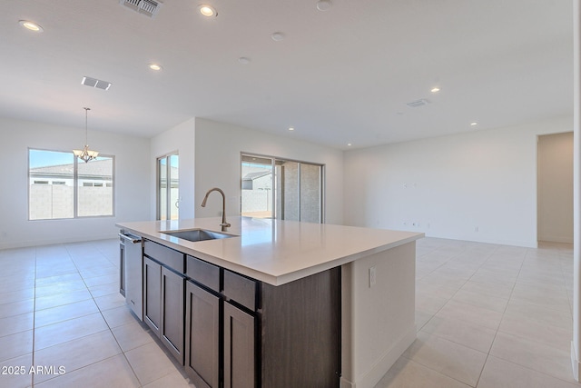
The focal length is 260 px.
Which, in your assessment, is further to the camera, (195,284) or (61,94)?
(61,94)

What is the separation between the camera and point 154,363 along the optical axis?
185 centimetres

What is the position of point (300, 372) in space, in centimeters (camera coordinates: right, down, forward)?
(5, 90, 132)

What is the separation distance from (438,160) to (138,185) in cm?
835

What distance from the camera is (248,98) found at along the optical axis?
4324mm

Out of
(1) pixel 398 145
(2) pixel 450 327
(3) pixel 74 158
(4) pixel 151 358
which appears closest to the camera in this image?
(4) pixel 151 358

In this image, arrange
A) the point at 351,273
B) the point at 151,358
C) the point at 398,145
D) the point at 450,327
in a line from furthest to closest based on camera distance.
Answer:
1. the point at 398,145
2. the point at 450,327
3. the point at 151,358
4. the point at 351,273

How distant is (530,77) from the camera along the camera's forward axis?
3.56 m

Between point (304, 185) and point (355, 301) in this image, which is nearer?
point (355, 301)

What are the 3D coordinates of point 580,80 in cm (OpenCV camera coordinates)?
(185, -72, 166)

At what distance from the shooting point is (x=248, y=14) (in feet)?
7.51

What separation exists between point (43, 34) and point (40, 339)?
2.82m

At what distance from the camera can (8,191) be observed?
5586mm

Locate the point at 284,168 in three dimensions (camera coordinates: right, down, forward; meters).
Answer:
(-0.17, -0.75, 7.70)

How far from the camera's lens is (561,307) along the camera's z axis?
2.72 meters

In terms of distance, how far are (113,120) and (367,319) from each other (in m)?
6.33

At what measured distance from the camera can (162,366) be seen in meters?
1.82

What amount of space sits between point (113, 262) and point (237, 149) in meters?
3.29

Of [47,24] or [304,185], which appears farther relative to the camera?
[304,185]

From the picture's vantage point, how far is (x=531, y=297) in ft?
9.83

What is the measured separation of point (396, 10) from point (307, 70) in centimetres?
129

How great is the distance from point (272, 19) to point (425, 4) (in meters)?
1.30

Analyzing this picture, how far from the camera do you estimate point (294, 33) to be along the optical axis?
2.55m
